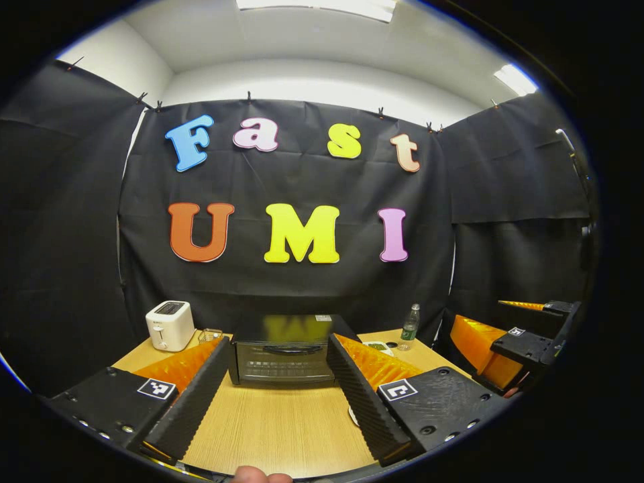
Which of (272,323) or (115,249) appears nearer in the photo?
(272,323)

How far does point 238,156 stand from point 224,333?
89.7 centimetres

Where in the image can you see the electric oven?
(285,351)

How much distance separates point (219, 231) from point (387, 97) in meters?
1.392

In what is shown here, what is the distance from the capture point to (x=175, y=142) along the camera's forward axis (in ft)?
2.449

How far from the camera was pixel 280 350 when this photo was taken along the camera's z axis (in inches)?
15.45

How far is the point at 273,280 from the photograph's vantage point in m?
0.841

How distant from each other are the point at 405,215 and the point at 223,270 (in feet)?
2.856

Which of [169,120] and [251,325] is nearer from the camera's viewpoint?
[251,325]

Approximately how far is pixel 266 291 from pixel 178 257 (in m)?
0.412

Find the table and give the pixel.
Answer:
(277, 429)

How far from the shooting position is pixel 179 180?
761mm

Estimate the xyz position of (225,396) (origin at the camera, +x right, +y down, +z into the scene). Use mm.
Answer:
(-208, 424, 345)

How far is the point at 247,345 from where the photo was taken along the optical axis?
38.9 cm

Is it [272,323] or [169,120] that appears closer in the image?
[272,323]

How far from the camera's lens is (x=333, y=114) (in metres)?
0.980

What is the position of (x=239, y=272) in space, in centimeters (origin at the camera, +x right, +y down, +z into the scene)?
(-32.9, 14.1, 81.2)

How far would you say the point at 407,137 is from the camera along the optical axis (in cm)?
102.3

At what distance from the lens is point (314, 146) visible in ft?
3.076
